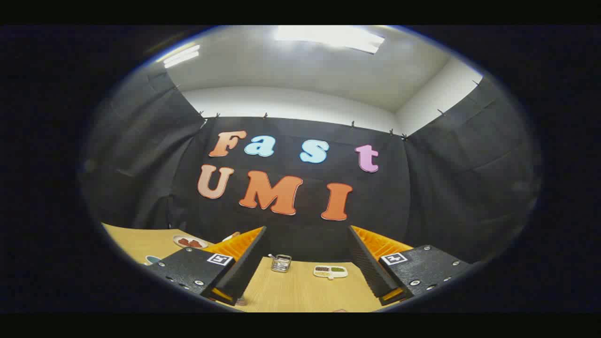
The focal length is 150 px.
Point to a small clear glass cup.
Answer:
(281, 263)

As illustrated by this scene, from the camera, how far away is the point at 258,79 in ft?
5.62

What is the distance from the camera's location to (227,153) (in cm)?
104.2

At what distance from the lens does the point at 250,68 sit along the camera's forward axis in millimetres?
1507

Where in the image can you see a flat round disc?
[152, 259]

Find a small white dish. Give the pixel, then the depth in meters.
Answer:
(330, 271), 0.724 meters

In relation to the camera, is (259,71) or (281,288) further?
(259,71)

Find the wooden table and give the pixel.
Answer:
[300,291]

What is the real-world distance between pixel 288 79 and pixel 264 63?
0.46m

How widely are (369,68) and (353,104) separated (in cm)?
72.1

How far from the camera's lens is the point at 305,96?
188.5cm

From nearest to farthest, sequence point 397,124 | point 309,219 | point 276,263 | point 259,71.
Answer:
point 276,263 < point 309,219 < point 259,71 < point 397,124

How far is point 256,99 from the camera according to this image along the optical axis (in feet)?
5.64

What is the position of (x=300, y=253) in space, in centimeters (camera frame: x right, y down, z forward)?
(-2.7, 57.5, 87.0)

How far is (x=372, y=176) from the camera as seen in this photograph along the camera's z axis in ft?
3.52

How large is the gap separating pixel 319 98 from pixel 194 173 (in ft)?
6.18

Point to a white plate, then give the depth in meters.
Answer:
(189, 242), 0.648 meters

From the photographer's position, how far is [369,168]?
1092 millimetres

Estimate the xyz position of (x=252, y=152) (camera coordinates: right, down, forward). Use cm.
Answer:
(-38.1, -18.7, 106.1)

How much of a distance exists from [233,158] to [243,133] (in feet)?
0.86

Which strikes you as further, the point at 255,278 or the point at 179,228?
the point at 179,228

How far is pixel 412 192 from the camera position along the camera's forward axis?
1.02 metres
